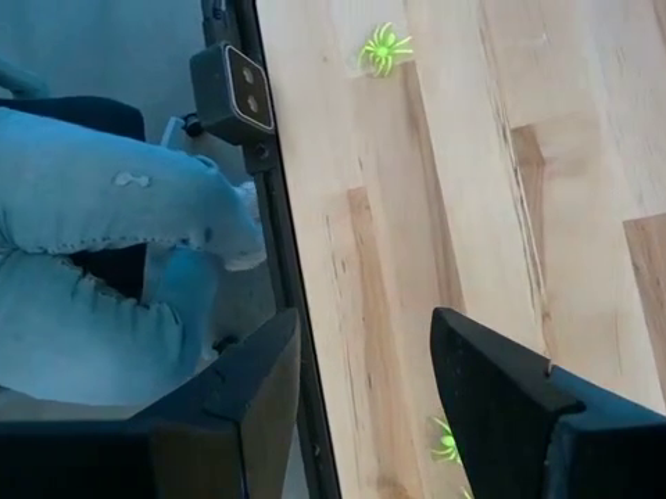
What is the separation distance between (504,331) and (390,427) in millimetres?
88

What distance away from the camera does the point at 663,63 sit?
0.234 metres

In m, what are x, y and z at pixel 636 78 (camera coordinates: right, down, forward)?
(0.161, -0.091, 0.238)

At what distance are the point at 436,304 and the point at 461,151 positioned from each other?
90mm

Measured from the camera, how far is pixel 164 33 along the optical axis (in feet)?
4.156

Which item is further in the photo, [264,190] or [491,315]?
[264,190]

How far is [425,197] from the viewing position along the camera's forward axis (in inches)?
10.60

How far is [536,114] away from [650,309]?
120 mm

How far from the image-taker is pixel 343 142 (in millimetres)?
285

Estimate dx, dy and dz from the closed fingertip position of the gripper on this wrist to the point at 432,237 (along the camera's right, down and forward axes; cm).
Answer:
(4.9, -2.5, 15.8)

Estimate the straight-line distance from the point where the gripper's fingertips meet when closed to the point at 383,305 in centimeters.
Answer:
16.8

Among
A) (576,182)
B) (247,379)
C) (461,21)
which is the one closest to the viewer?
(247,379)

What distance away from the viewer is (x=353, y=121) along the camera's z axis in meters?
0.284

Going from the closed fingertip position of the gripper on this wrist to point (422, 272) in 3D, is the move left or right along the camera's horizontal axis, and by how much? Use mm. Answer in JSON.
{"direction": "right", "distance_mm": 44}

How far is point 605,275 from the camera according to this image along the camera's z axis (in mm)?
240

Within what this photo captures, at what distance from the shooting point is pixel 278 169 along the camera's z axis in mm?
297

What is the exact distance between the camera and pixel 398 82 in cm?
27.6

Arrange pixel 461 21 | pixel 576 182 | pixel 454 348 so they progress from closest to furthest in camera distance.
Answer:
pixel 454 348
pixel 576 182
pixel 461 21

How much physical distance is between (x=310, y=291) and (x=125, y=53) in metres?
1.324

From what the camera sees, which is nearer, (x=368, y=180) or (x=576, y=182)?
(x=576, y=182)

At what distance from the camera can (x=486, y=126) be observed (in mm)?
260

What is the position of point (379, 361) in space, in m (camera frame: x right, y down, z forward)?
(0.028, 0.068, 0.275)

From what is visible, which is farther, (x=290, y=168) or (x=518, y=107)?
(x=290, y=168)

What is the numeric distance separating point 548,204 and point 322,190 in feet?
0.434

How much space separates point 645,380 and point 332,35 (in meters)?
0.268

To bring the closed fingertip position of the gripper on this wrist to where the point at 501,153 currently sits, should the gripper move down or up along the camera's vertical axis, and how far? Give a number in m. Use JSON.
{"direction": "up", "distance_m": 0.073}

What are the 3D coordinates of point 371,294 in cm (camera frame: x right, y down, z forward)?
(2.3, 2.8, 27.7)
